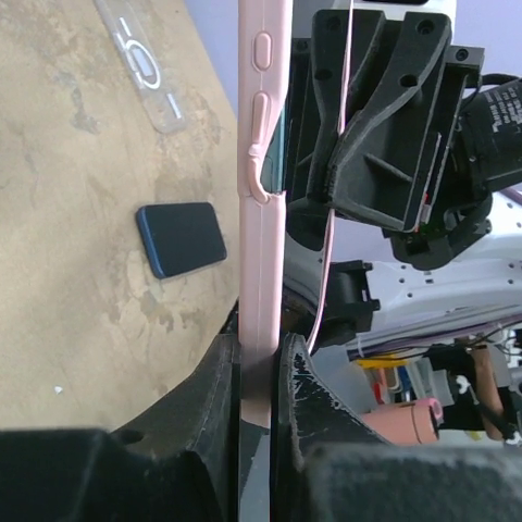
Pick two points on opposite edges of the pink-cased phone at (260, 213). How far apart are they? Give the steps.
Real span ≈ 1.1 cm
Edge pixels: (241, 213), (285, 213)
Apparent span = 285 - 241 = 44 px
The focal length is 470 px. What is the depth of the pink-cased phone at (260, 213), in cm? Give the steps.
Distance from the camera = focal length × real span / apparent span = 470 × 1.1 / 44 = 11.8 cm
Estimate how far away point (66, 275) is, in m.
0.338
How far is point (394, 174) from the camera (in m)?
0.211
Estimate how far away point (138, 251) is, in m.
0.422
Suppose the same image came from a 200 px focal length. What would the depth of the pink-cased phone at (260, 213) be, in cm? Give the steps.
Distance from the camera = focal length × real span / apparent span = 200 × 1.1 / 44 = 5.0 cm
